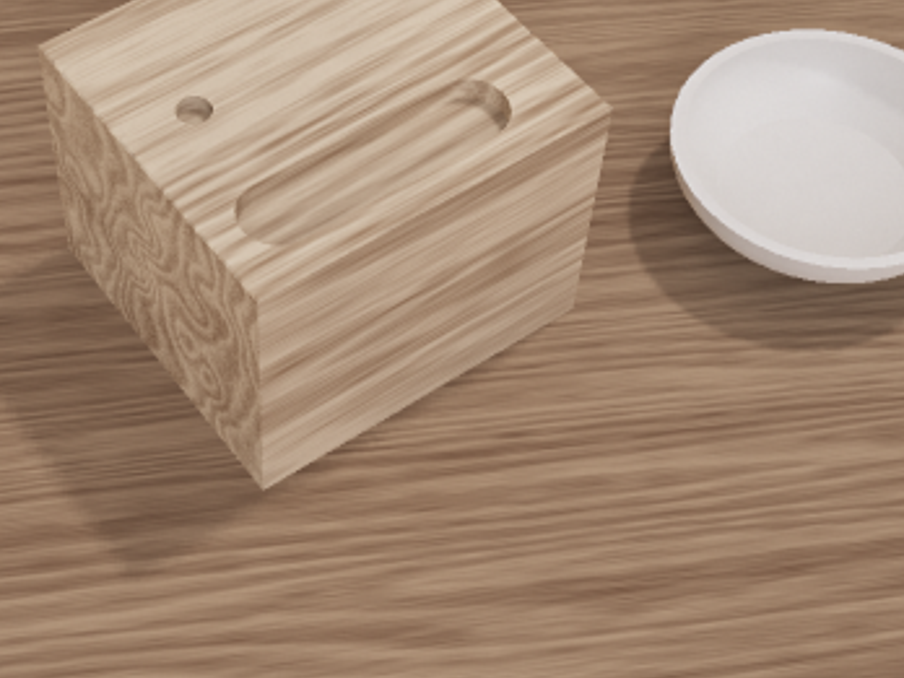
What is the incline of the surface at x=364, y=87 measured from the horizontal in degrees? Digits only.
0
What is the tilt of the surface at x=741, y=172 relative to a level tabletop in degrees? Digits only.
0
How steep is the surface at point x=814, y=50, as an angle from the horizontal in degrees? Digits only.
73
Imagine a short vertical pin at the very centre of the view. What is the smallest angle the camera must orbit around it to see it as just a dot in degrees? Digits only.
37
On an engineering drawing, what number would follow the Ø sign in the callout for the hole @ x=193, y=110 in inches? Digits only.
0.3
